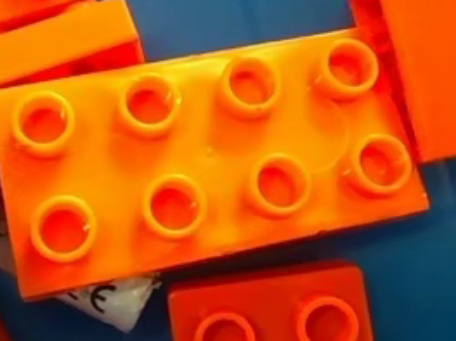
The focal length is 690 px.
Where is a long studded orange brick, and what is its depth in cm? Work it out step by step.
Location: (139, 170)
Endpoints: (5, 197), (395, 109)
Apparent size = √((395 − 5)² + (197 − 109)²) = 400 px
Real size ≈ 6.0 cm
Depth = focal length × real size ÷ apparent size = 690 × 6.0 ÷ 400 = 10.3 cm
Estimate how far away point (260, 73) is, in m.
0.101
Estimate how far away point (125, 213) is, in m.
0.097
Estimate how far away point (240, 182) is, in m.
0.099
